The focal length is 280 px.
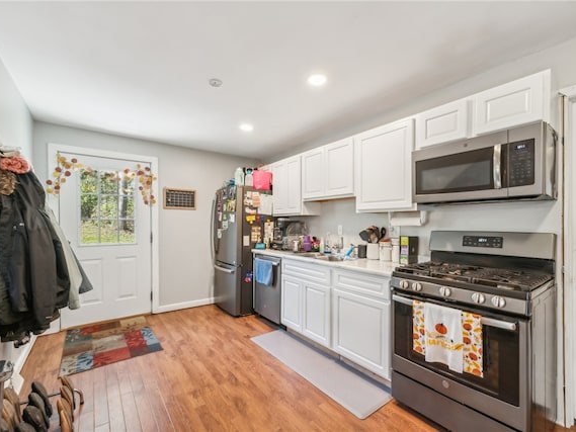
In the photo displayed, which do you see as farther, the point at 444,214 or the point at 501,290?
the point at 444,214

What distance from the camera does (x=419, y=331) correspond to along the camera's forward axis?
1.76 meters

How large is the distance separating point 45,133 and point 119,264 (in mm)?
1708

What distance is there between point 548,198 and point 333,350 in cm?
195

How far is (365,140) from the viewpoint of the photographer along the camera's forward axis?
2.55 metres

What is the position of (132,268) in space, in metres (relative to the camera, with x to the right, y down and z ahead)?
(-2.03, 0.69, 3.70)

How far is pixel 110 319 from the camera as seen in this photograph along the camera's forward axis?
140 inches

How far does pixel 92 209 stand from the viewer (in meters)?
3.49

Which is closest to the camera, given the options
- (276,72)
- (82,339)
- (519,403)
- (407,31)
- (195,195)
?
(519,403)

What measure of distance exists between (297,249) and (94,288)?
2.50 meters

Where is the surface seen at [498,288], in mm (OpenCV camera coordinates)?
(1115, 386, 1445)

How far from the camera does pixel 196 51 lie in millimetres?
1862

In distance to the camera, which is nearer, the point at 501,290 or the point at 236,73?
the point at 501,290

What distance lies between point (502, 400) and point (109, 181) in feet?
13.9

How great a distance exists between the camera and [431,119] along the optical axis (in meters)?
2.07

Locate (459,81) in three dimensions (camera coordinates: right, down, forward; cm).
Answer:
(137, -108, 220)

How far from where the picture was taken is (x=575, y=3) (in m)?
1.43

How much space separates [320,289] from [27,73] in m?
2.92

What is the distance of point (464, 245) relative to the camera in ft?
6.79

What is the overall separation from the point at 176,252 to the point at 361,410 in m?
3.10

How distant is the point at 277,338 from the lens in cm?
300

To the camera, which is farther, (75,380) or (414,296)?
(75,380)

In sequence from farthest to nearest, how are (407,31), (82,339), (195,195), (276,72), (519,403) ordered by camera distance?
(195,195)
(82,339)
(276,72)
(407,31)
(519,403)
